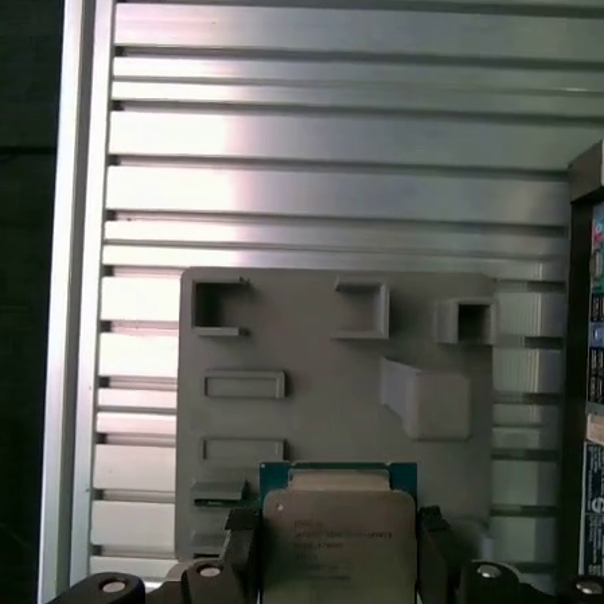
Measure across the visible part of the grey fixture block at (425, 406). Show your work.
Actual size ≈ 3.0 cm
Edge pixels: (425, 370), (425, 440)
Size in the image = 440 − 370 = 70 px
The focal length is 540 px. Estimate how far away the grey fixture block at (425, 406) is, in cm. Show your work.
Distance from the camera = focal length × actual size / size in the image = 540 × 3.0 / 70 = 23.1 cm
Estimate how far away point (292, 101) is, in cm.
38.1
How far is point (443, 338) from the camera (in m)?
0.35
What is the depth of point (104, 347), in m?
0.38
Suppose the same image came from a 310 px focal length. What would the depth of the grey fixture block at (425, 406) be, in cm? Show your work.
Distance from the camera = focal length × actual size / size in the image = 310 × 3.0 / 70 = 13.3 cm
